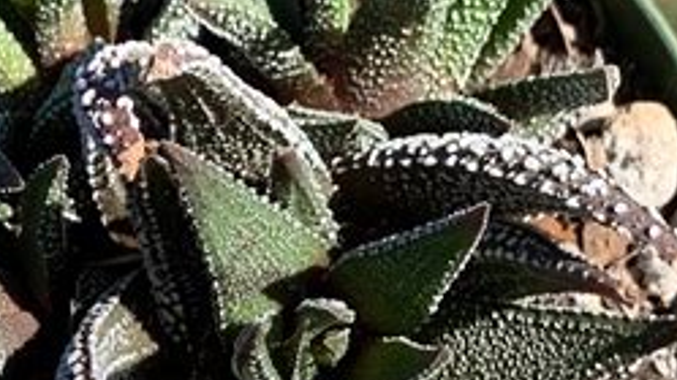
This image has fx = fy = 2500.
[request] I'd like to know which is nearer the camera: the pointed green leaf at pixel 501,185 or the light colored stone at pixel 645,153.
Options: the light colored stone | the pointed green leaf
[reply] the pointed green leaf
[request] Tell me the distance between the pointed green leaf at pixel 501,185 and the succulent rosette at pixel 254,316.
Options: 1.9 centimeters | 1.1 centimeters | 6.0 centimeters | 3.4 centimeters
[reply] 3.4 centimeters
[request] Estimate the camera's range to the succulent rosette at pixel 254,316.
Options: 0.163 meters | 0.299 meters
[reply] 0.299 meters
